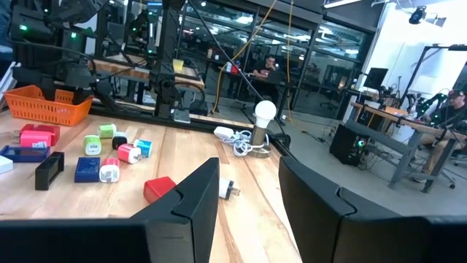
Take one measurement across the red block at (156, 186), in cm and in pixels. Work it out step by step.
Real span: about 4.9 cm
Endpoints: (143, 196), (169, 178)
Span in pixels = sqrt((169 - 143)^2 + (196 - 178)^2) = 32 px
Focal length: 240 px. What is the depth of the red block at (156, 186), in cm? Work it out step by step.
Distance = focal length * real span / span in pixels = 240 * 4.9 / 32 = 36.8 cm
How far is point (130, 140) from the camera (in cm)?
58.5
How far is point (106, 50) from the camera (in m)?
2.246
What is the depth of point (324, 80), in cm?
444.2
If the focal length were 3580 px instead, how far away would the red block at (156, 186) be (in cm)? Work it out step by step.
Distance = focal length * real span / span in pixels = 3580 * 4.9 / 32 = 548.2 cm
